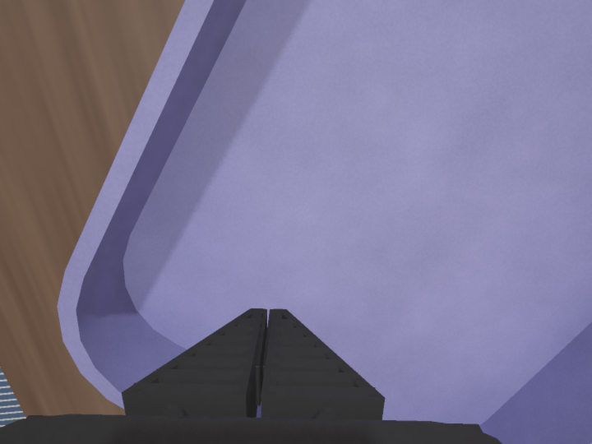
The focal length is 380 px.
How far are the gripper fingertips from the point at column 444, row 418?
The point at column 444, row 418 sits 101 millimeters from the gripper's fingertips.

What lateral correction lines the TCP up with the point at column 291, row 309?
For the fingers to line up with the point at column 291, row 309, the hand should shift 8 millimeters right.

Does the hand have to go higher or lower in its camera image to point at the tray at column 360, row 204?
As shown by the wrist cam, the gripper reaches the tray at column 360, row 204 in aim by moving up.

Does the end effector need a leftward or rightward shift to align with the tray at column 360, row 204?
In the photo, the tray at column 360, row 204 is found to the right of the gripper.

